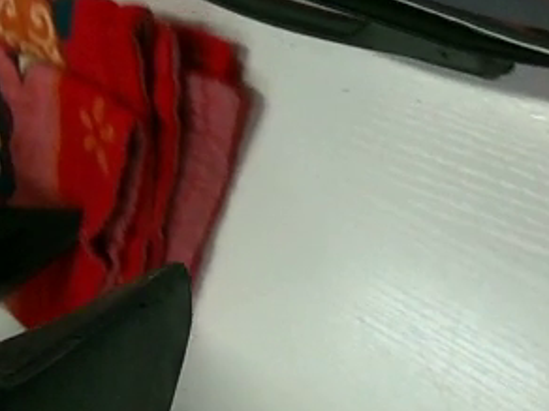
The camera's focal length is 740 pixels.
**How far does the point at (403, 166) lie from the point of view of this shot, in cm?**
Roughly 33.5 cm

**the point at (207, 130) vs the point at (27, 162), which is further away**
The point at (27, 162)

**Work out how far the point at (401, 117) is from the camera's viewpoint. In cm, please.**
Roughly 33.5 cm

